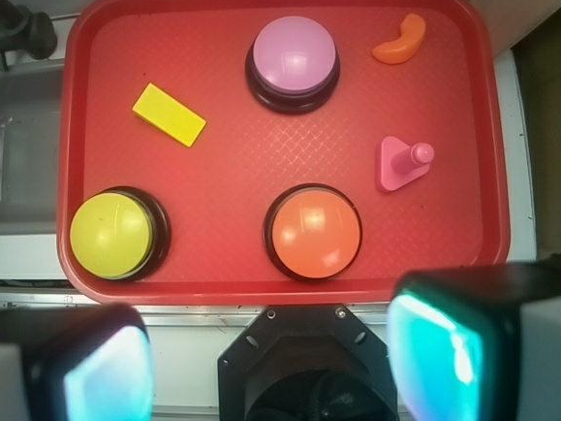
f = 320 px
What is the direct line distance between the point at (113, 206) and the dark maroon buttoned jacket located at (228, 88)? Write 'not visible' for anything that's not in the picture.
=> not visible
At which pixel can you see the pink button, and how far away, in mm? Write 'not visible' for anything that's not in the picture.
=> (294, 60), 271 mm
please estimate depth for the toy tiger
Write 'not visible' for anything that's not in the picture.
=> not visible
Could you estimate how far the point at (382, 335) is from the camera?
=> 288 mm
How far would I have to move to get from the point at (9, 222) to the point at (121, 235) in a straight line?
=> 146 mm
